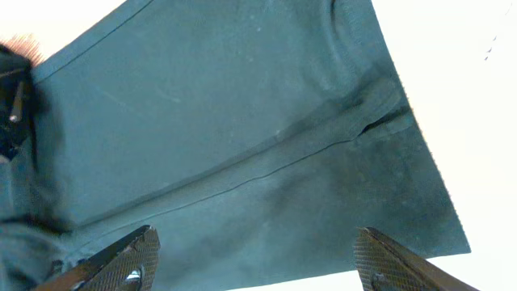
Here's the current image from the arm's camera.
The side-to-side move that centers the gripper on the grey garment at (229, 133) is 0.026 m to the left.
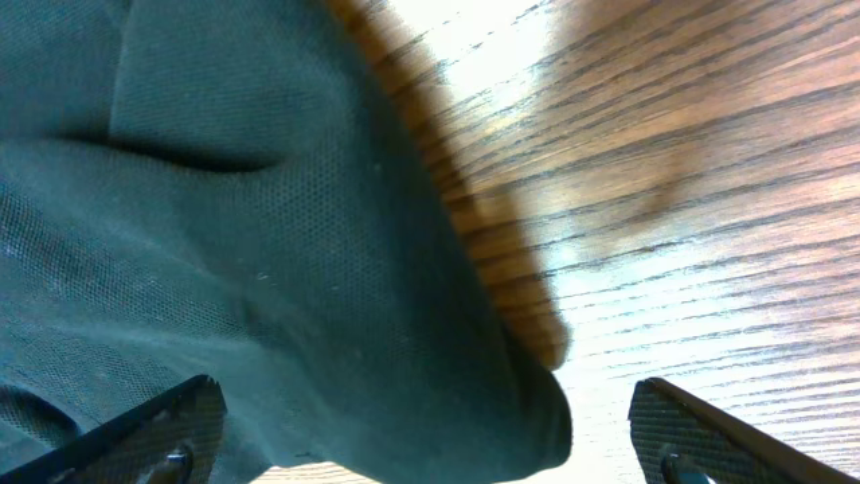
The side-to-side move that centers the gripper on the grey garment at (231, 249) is 0.052 m to the left.
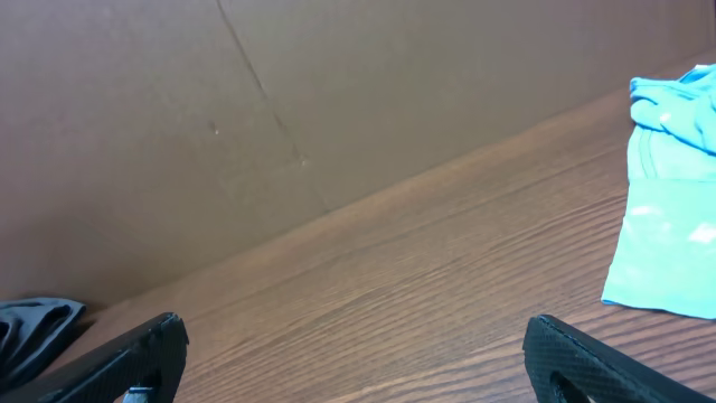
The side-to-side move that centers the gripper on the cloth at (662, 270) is 0.236 m to the right.
